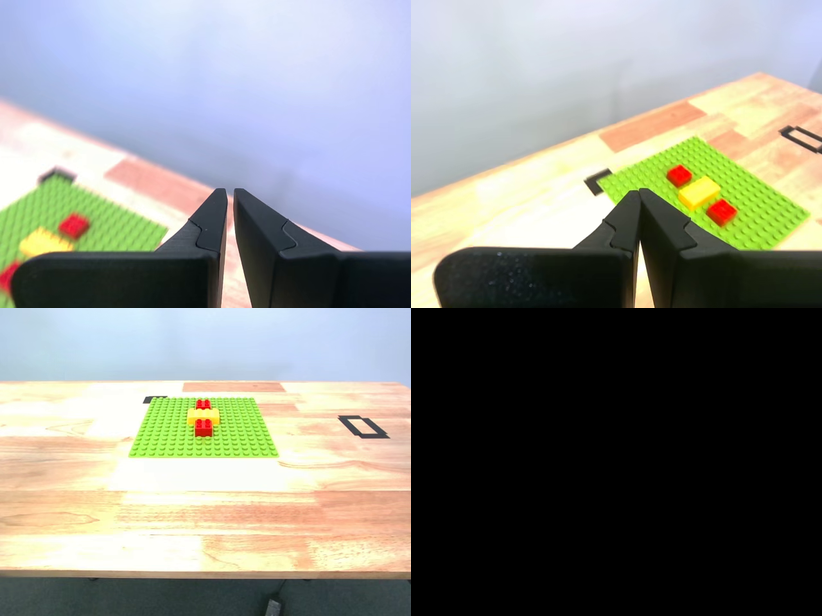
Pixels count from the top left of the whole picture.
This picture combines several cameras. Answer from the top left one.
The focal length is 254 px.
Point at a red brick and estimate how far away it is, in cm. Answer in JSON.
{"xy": [74, 225], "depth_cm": 39.7}
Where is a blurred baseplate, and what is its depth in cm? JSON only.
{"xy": [109, 221], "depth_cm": 43.6}
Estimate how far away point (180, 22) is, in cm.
92.9
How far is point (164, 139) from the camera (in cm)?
122.1
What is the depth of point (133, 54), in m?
1.057
